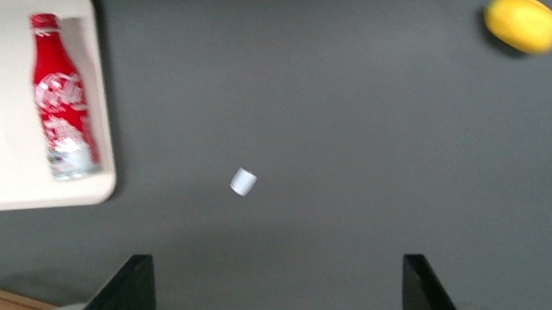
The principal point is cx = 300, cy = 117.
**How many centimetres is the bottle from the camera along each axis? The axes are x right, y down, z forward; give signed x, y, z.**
[-27.5, -2.3, 48.1]

